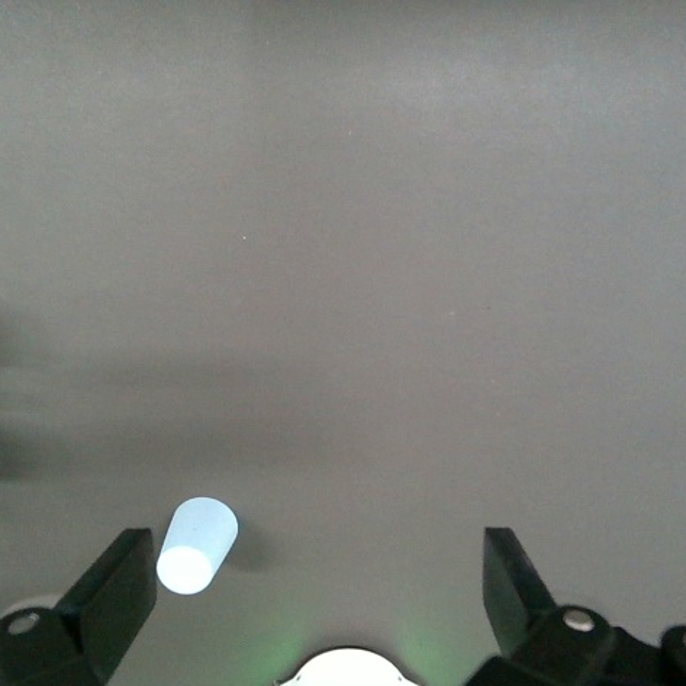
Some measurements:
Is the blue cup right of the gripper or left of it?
Left, that's it.
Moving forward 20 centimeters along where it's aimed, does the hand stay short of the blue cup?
Yes.
